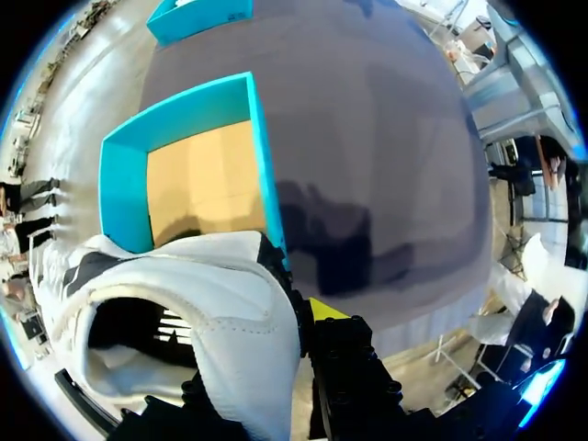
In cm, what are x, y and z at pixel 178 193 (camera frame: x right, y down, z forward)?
(-22.9, -6.4, 34.0)

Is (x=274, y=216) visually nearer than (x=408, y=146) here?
Yes

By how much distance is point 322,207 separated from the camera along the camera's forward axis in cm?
35.1

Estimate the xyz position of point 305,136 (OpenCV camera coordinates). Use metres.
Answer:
(0.025, -0.168, 0.341)

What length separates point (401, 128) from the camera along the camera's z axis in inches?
13.45

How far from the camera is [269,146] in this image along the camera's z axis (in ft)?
1.119

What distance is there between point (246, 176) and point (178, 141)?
0.182 m

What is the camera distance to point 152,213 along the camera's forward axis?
34.1cm

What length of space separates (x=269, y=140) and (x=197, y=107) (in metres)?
0.149

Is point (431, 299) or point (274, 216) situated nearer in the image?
point (274, 216)

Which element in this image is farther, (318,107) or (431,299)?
(431,299)

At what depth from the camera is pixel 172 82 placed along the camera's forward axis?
12.73 inches

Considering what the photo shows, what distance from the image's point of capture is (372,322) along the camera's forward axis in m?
0.371

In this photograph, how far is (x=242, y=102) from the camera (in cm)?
26.2

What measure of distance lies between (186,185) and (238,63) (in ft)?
1.016

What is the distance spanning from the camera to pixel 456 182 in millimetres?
352

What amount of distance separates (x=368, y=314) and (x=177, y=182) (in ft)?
1.605
